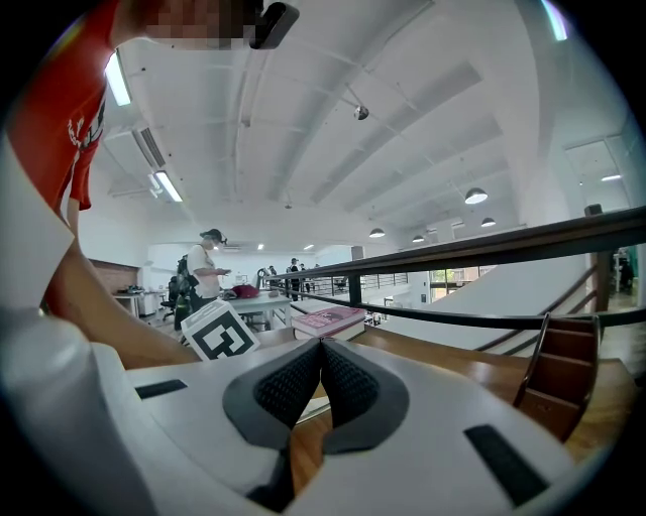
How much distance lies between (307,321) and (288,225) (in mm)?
4575

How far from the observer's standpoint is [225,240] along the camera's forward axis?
1.752m

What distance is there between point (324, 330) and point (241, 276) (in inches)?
198.05

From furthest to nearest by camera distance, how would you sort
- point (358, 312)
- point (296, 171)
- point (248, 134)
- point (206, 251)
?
point (296, 171) > point (248, 134) > point (206, 251) > point (358, 312)

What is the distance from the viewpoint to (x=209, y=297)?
1.365 metres

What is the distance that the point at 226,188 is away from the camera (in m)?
3.502

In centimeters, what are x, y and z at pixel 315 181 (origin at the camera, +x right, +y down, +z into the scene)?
(-25.6, -224.8, 410.2)

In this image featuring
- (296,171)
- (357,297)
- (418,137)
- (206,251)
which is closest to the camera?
(357,297)

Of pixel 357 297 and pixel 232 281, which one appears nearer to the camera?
pixel 357 297

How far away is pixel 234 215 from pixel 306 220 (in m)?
2.257

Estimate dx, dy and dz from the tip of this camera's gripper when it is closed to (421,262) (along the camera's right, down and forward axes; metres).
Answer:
(0.333, -0.043, 0.355)

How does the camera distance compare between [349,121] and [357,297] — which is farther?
[349,121]

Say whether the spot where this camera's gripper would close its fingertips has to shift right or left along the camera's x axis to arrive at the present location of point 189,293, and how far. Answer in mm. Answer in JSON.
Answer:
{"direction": "left", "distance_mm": 1431}

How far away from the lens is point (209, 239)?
1.597 metres

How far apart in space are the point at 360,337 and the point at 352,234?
539.4cm

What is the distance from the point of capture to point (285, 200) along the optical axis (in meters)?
4.728

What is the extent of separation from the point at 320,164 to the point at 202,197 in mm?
3419

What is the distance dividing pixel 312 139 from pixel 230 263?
4.267 m

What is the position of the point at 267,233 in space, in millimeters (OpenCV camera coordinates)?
(-1717, -807, 4448)

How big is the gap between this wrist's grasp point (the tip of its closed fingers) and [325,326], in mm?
336

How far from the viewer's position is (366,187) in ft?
14.580

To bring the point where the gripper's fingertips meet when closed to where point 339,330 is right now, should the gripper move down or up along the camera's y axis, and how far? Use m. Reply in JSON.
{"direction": "down", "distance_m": 0.159}

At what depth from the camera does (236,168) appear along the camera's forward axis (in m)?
2.676

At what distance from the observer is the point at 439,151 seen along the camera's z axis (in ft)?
8.826

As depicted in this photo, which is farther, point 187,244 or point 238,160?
point 187,244

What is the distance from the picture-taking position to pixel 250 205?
167.65 inches

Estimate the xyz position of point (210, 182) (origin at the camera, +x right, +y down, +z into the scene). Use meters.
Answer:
(-2.876, -1.946, 3.081)
